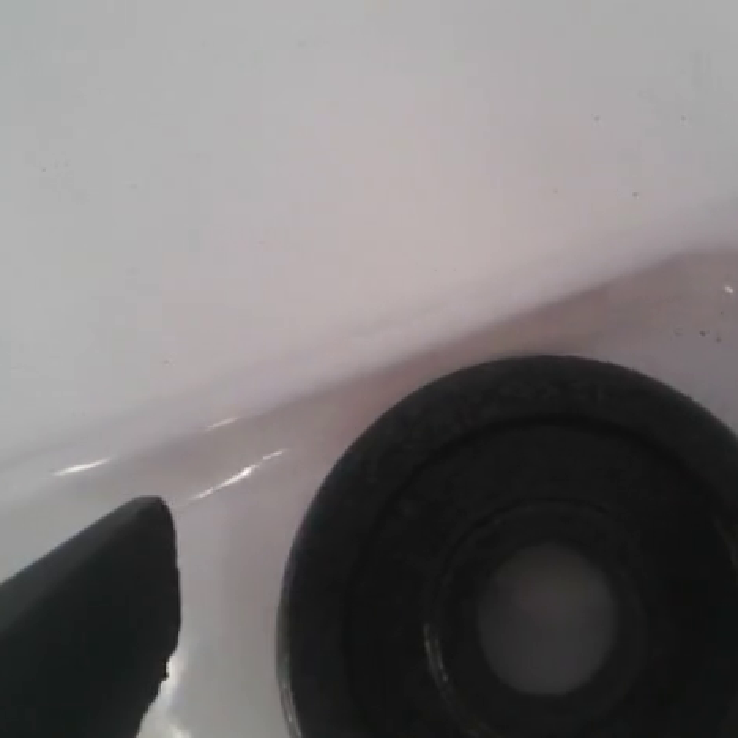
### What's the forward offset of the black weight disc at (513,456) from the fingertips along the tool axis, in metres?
0.019 metres.

